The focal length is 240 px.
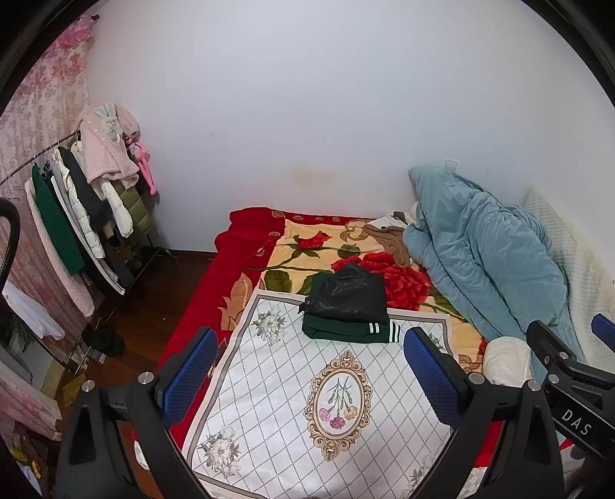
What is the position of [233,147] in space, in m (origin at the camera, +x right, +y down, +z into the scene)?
(-0.423, -0.651, 1.202)

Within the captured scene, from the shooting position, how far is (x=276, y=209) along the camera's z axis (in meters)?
1.444

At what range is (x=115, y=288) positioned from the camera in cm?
111.9

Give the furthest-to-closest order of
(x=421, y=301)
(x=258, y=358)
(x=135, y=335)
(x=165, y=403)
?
(x=135, y=335)
(x=421, y=301)
(x=258, y=358)
(x=165, y=403)

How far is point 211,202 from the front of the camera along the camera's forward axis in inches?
58.23

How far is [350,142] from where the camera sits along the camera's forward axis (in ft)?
3.612

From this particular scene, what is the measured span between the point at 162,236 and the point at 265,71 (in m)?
1.562

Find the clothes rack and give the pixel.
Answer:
(88, 207)

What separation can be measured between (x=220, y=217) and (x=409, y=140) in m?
1.286

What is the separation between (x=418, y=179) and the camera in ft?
3.477

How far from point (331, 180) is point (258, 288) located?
0.717 m

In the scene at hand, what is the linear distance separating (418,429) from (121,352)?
1.692m

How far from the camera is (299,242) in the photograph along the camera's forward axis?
1223mm

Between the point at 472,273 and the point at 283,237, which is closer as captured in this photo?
the point at 472,273

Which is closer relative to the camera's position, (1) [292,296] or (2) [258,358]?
(2) [258,358]

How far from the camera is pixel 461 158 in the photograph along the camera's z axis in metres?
1.009

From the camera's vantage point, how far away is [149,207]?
157.8cm

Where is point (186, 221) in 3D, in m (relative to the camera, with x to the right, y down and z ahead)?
(-0.923, -0.299, 1.619)
